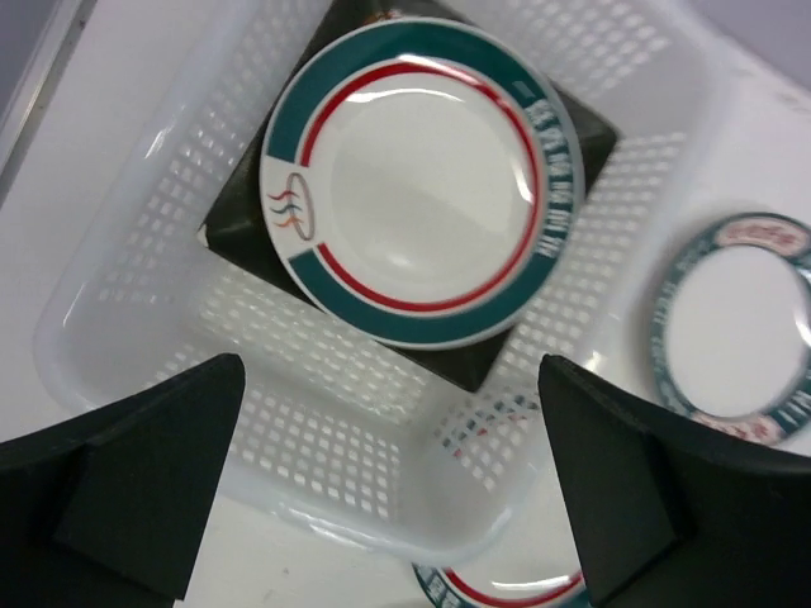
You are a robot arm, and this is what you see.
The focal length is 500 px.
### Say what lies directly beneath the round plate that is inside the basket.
A dark, square-cornered item lies directly beneath the round plate.

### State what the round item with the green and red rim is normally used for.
Serving food

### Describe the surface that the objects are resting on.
The objects are on a plain white or light grey surface.

### how far is the square dark plate located at (472, 361) in front of gripper along the direction its pointing
In inches, please.
3.9 inches.

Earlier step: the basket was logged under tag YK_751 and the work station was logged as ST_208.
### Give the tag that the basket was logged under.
The basket was logged under tag YK_751.

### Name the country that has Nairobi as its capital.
Nairobi is the capital of Kenya.

### From the wrist camera, does the square dark plate located at (472, 361) show up left or right of the gripper?
Right.

